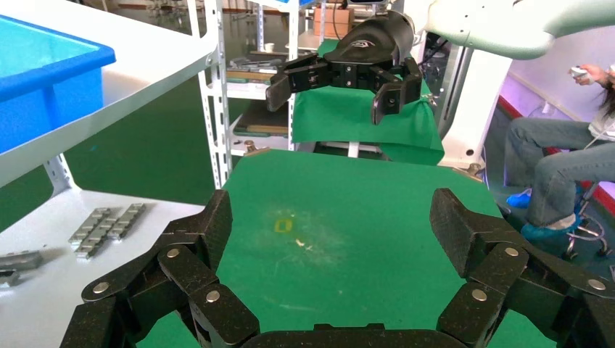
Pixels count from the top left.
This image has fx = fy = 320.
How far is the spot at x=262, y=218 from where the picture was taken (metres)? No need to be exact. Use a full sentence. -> The distance from the camera to the spot at x=262, y=218 comes out to 0.62 meters.
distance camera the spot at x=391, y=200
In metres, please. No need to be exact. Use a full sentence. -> The distance from the camera to the spot at x=391, y=200 is 0.69 meters.
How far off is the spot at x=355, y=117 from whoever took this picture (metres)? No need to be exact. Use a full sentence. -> In camera coordinates, the spot at x=355, y=117 has a depth of 1.35 meters.
